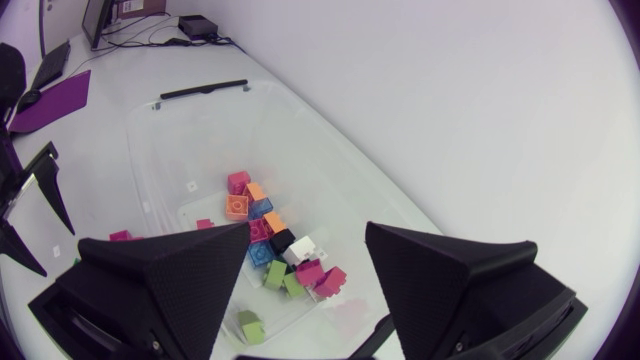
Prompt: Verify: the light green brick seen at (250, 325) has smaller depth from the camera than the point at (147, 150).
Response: yes

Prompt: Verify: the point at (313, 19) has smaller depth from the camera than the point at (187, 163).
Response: no

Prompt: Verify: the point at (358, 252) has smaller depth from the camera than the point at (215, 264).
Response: no

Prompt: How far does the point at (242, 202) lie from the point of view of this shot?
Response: 32.8 cm

